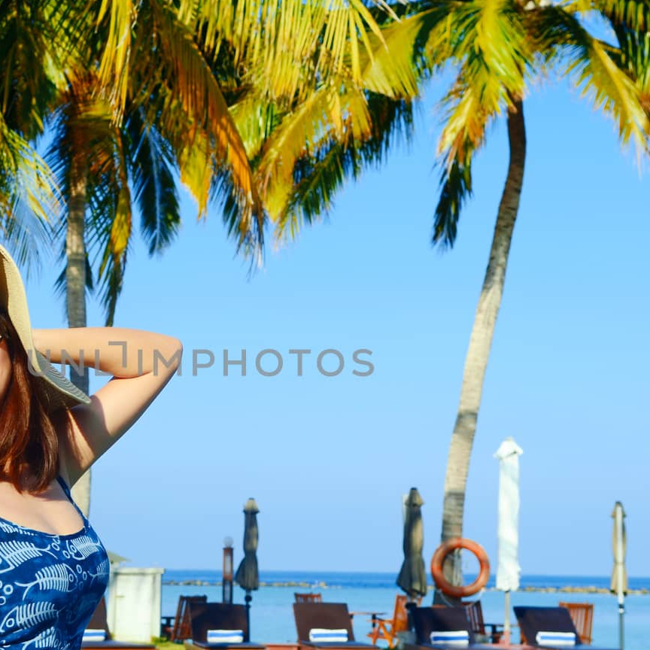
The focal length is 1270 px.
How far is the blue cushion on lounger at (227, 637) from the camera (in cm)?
1321.1
